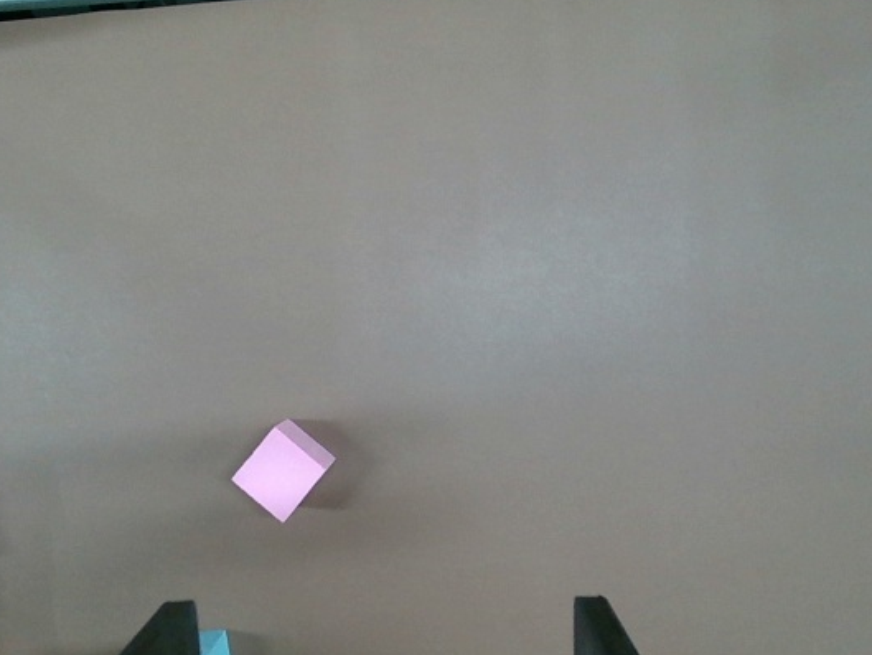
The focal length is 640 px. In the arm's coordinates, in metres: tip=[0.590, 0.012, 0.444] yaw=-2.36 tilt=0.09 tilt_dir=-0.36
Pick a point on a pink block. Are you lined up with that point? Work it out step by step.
Pink block: at (289, 461)
Spot straight below the gripper: (432, 419)
Gap right in the image ≈ -0.122 m
Gap up in the image ≈ -0.028 m
Image right, in the arm's axes = (cos(yaw), sin(yaw)) = (cos(-2.36), sin(-2.36)) = (-0.710, -0.704)
Image up, in the arm's axes = (-sin(yaw), cos(yaw)) = (0.704, -0.710)
Move = gap right × image right + gap up × image up = -0.122 × (-0.710, -0.704) + (-0.028) × (0.704, -0.710) = (0.067, 0.106) m
Target = tip + move = (0.590, 0.012) + (0.067, 0.106) = (0.657, 0.118) m
Length of the move = √(0.067² + 0.106²) = 0.125 m
Lined up (within 0.02 m)? 0.125 ≥ 0.02, so no
